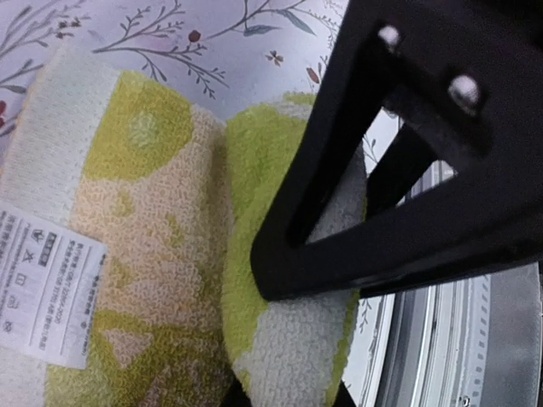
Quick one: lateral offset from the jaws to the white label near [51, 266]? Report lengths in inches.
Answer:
left: 2 in
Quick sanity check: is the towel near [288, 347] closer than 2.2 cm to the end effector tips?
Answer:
no
